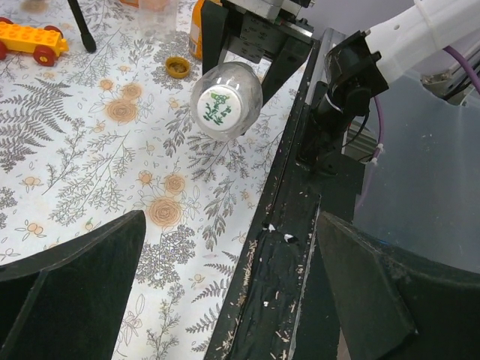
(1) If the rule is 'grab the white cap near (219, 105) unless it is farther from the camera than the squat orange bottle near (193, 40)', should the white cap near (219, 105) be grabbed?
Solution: yes
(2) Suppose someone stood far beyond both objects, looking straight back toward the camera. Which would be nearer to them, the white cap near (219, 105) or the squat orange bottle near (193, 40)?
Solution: the squat orange bottle
